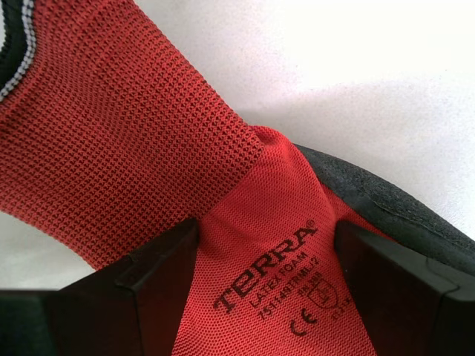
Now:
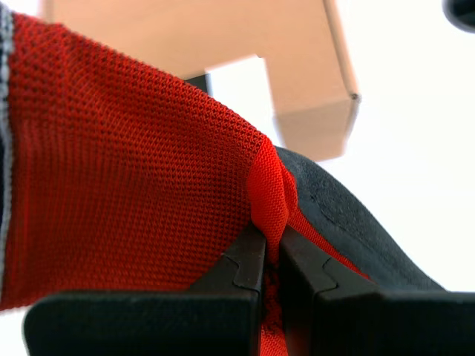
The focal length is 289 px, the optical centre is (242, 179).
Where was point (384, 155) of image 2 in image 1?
out of view
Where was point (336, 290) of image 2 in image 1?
on the gripper
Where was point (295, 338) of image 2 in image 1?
on the gripper
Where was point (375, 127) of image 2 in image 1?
out of view
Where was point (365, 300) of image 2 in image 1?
on the gripper
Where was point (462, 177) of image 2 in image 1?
out of view
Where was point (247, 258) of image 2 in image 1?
on the gripper
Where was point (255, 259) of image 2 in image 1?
on the gripper
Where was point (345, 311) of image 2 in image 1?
on the gripper
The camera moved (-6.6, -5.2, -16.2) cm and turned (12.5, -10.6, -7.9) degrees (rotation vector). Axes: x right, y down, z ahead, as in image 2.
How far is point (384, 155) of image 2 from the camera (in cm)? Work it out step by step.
Match in image 1: out of view, so can't triangulate
Depth by eye ≈ 26.6 cm
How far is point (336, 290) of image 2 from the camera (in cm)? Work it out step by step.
Match in image 1: it moves with the camera, so can't triangulate
Depth by eye ≈ 5.7 cm
